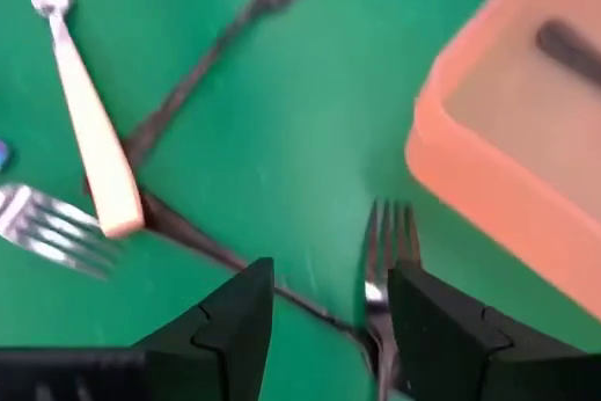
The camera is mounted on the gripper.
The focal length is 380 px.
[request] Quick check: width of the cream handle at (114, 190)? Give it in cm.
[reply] approximately 1.8 centimeters
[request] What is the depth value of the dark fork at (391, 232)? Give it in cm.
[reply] approximately 19.4 centimeters
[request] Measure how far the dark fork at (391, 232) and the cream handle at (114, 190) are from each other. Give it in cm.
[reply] approximately 14.1 centimeters
